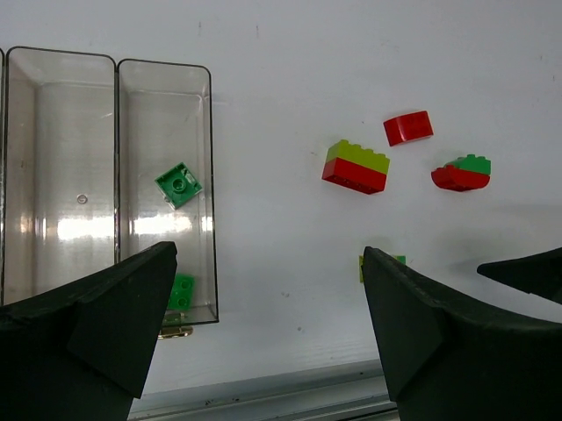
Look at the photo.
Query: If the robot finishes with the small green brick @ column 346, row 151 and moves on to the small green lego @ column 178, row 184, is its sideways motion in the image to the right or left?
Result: left
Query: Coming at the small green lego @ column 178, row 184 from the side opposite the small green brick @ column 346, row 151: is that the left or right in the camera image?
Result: left
